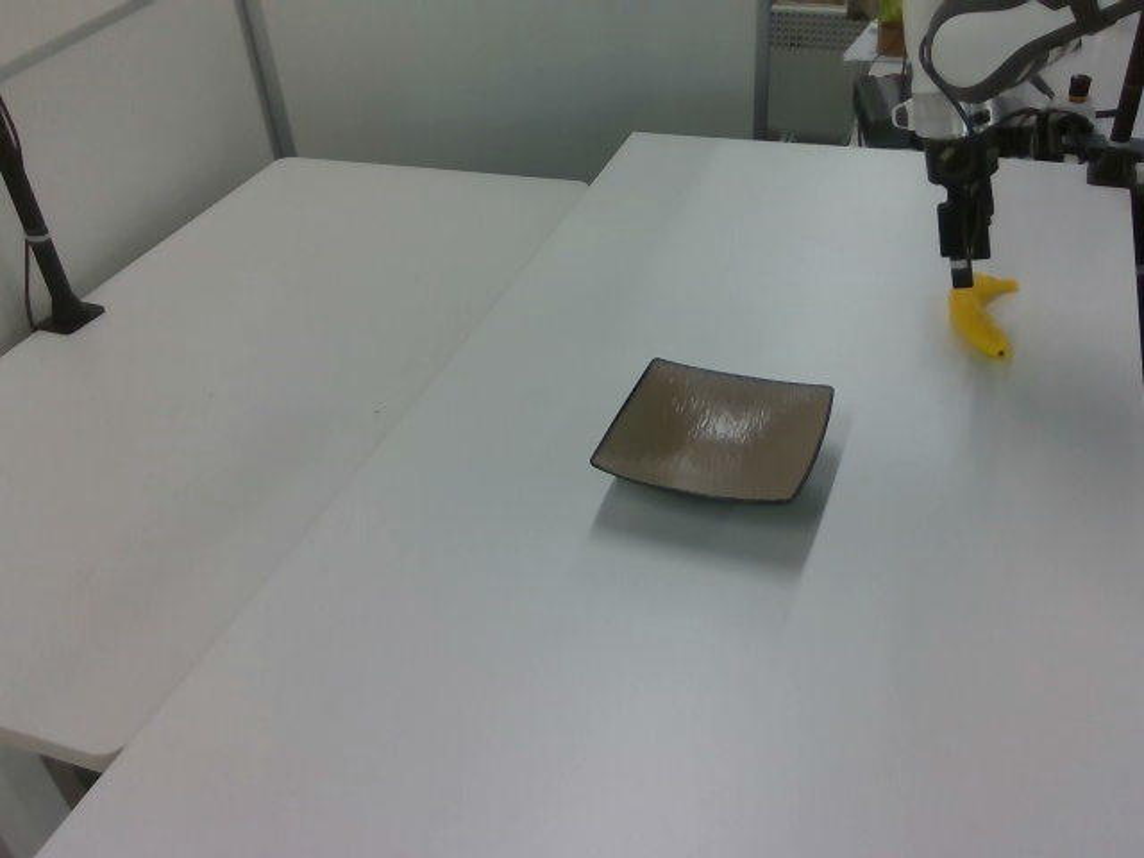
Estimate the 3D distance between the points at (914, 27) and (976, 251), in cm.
29.0
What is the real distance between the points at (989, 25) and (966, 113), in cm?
16.1
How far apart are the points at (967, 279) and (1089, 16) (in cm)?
33.2
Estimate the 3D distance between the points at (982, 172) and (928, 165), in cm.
5.8
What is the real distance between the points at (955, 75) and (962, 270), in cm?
25.1
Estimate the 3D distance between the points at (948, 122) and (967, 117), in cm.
2.0
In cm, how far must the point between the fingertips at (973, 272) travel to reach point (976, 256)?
4.4
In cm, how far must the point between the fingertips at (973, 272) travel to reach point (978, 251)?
4.5
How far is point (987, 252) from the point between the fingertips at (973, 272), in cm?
4.5
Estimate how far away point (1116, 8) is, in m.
0.93
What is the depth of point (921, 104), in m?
1.17
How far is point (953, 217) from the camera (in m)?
1.18
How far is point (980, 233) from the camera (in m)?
1.28
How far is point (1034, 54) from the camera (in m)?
0.99
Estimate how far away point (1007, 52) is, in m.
1.00
